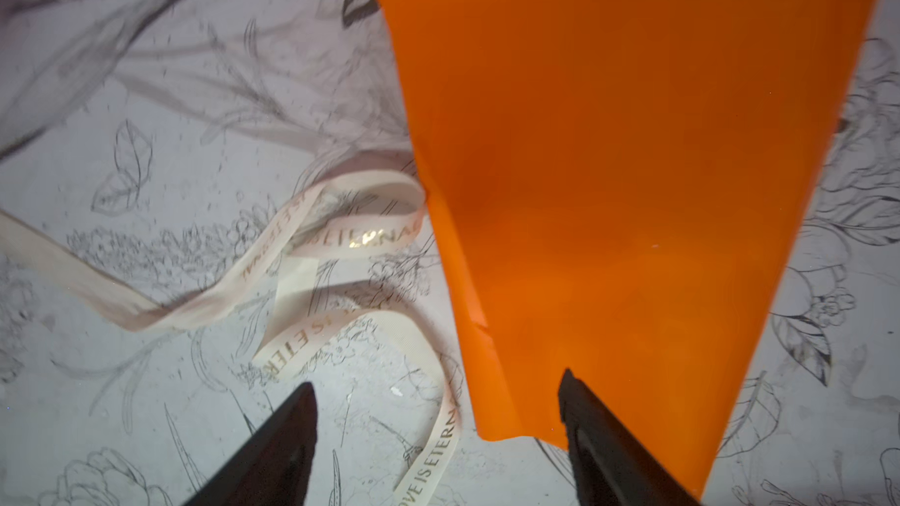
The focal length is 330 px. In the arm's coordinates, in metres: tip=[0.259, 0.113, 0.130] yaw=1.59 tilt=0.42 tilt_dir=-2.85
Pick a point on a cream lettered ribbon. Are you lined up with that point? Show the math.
Cream lettered ribbon: pixel (298, 238)
Spot straight below the gripper: (458, 281)
Error right in the image ≈ -0.109 m
Error up in the image ≈ 0.025 m
Image right, in the arm's axes = (cos(yaw), sin(yaw)) = (cos(1.59), sin(1.59)) = (-0.019, 1.000)
Image up, in the arm's axes = (-sin(yaw), cos(yaw)) = (-1.000, -0.019)
Move = error right × image right + error up × image up = -0.109 × (-0.019, 1.000) + 0.025 × (-1.000, -0.019) = (-0.023, -0.109) m
Target = tip + move = (0.259, 0.113) + (-0.023, -0.109) = (0.236, 0.004) m
Length of the move = √((-0.023)² + (-0.109)²) = 0.111 m
Lined up (within 0.02 m)? 0.111 ≥ 0.02, so no
